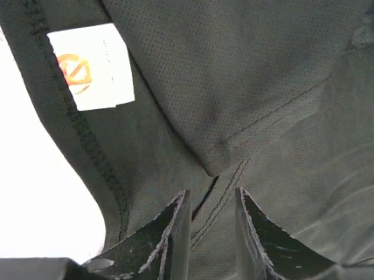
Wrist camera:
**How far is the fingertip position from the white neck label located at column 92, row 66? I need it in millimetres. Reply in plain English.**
Right now, the white neck label located at column 92, row 66 is 71 millimetres from the gripper tips.

